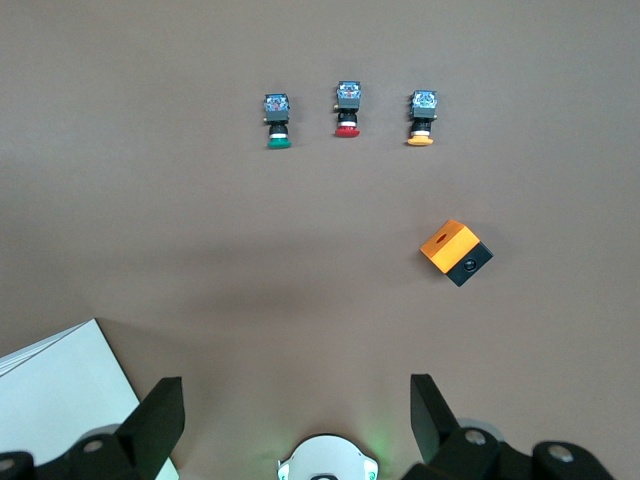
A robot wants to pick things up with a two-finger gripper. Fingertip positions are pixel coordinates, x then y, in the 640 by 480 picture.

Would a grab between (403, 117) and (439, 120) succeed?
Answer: Yes

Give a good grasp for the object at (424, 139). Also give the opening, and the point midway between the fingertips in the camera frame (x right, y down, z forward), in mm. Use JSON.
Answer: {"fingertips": [[403, 118], [440, 119]], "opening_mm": 58, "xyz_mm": [156, -192, 605]}

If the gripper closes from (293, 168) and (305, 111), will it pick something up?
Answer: No

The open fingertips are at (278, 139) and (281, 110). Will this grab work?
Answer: No

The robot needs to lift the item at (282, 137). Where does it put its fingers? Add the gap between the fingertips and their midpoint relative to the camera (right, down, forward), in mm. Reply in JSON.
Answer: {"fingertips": [[261, 122], [295, 120]], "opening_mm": 54, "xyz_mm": [-69, -190, 611]}

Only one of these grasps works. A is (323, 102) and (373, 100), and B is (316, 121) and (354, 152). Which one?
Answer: A

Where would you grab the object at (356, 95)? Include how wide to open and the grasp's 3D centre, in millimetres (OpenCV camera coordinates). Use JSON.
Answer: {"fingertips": [[331, 109], [364, 110]], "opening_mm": 51, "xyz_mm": [40, -206, 605]}

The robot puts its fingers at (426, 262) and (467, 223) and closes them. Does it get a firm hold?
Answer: Yes

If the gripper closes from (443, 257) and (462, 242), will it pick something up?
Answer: No

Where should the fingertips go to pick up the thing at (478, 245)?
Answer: [[433, 270], [481, 237]]

